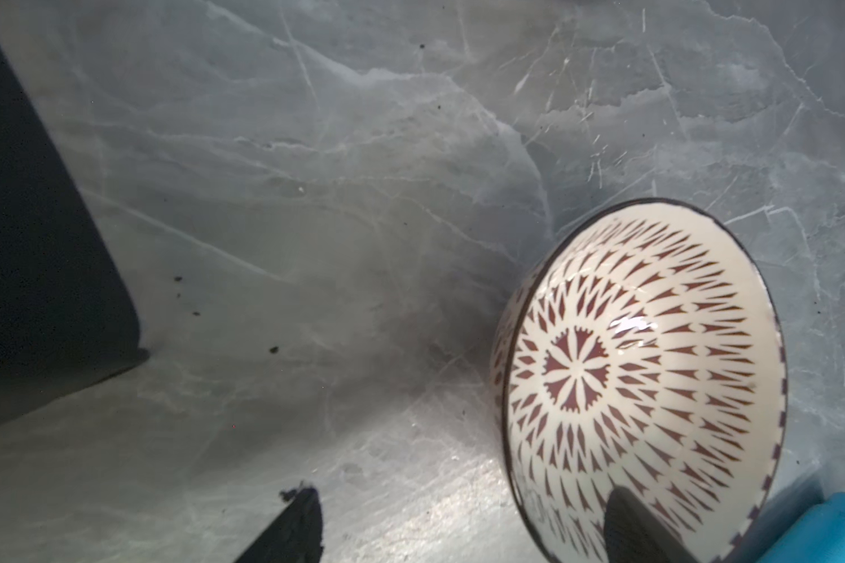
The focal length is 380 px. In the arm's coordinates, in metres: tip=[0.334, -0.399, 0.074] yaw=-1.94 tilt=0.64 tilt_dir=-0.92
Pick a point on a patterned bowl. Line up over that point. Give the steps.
Patterned bowl: pixel (639, 381)
Spot straight below the gripper: (409, 444)
Error right in the picture ≈ 0.098 m
Error up in the picture ≈ 0.020 m
Picture right, in the arm's axes = (cos(yaw), sin(yaw)) = (cos(-1.94), sin(-1.94)) = (-0.361, -0.933)
Picture up, in the arm's axes = (-sin(yaw), cos(yaw)) = (0.933, -0.361)
Move = error right · picture right + error up · picture up = 0.098 · (-0.361, -0.933) + 0.020 · (0.933, -0.361) = (-0.017, -0.099) m
Goal = tip + move = (0.334, -0.399) + (-0.017, -0.099) = (0.317, -0.498) m
Distance to move = √((-0.017)² + (-0.099)²) = 0.100 m
Lined up already (within 0.02 m)? 0.100 ≥ 0.02, so no
